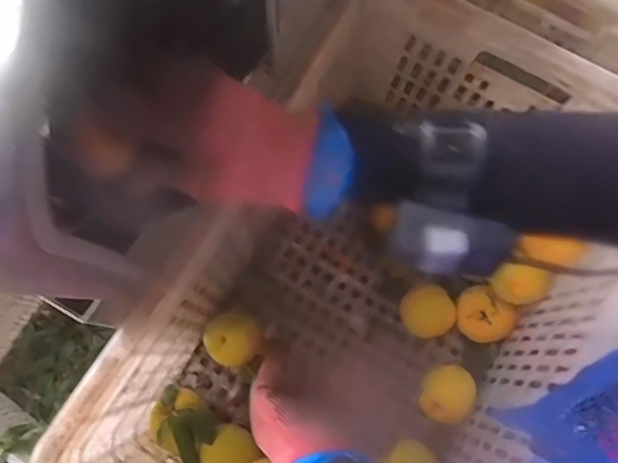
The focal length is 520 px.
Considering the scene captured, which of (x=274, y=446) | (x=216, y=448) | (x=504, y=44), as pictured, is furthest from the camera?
(x=216, y=448)

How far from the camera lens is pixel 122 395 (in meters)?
0.444

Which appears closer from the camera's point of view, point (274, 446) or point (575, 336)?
point (274, 446)

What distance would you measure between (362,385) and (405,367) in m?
0.057

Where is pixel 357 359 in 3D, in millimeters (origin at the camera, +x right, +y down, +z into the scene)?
(60, 161, 657)

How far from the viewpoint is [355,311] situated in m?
0.668

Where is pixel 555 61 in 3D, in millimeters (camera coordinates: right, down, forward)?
(214, -148, 463)

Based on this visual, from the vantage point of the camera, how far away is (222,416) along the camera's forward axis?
604 mm

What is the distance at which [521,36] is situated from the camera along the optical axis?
1.526 ft

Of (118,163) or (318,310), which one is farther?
(318,310)

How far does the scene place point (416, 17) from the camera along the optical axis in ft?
1.620

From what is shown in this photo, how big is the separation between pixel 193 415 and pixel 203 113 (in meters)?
0.413

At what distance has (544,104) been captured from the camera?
20.14 inches

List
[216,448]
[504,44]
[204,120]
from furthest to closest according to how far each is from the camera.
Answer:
[216,448]
[504,44]
[204,120]

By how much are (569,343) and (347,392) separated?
26.6 cm

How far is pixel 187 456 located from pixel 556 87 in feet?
1.704

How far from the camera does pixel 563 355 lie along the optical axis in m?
0.485

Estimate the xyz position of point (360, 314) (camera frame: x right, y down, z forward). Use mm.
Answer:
(66, 107, 667)

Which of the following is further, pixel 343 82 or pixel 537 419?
pixel 343 82

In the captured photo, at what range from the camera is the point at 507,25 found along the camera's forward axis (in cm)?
46.6

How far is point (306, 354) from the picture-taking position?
66.0cm

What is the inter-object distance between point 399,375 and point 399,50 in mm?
382

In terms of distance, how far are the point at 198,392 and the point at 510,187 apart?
0.437 metres
